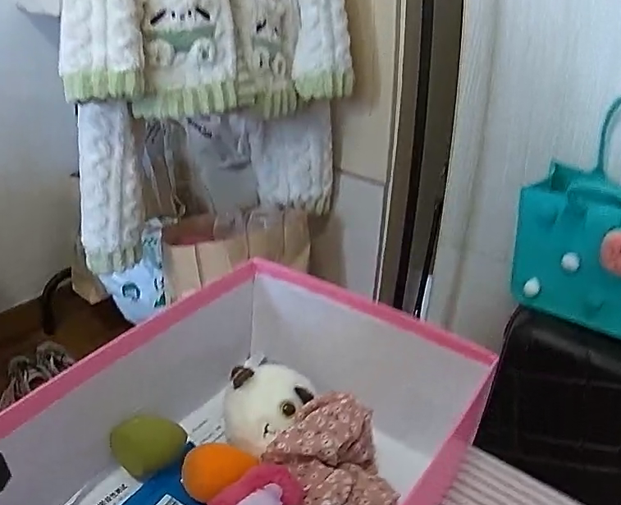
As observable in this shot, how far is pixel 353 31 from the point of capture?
124.0 centimetres

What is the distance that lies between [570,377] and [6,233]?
1364 mm

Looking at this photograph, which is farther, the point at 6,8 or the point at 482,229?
the point at 6,8

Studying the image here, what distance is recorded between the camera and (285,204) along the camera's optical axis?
4.486 feet

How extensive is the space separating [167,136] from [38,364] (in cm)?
70.0

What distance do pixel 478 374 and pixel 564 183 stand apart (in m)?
0.66

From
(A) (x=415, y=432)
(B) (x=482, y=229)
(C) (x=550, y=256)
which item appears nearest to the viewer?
(A) (x=415, y=432)

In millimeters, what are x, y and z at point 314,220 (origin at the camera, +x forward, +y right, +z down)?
(1474, 11, -77)

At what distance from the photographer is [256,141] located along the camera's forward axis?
1306mm

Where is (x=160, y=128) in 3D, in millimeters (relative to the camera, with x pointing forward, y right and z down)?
(1607, -390, -344)

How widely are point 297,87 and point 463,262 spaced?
1.494ft

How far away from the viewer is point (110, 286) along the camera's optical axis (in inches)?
55.12

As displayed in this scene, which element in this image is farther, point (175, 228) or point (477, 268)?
point (175, 228)

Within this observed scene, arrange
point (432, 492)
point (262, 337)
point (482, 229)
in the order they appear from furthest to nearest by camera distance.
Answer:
point (482, 229) → point (262, 337) → point (432, 492)

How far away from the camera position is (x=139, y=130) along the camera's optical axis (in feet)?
3.54

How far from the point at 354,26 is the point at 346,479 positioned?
1076mm

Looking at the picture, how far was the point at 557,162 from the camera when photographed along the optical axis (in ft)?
3.20

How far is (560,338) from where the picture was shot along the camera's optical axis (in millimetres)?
887

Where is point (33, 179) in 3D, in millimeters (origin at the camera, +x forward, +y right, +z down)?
(1505, -717, -218)

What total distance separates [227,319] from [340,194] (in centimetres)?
97.4

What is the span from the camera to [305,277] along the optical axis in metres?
0.46

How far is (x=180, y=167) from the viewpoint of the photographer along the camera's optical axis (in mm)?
1647

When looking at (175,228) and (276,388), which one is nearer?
(276,388)
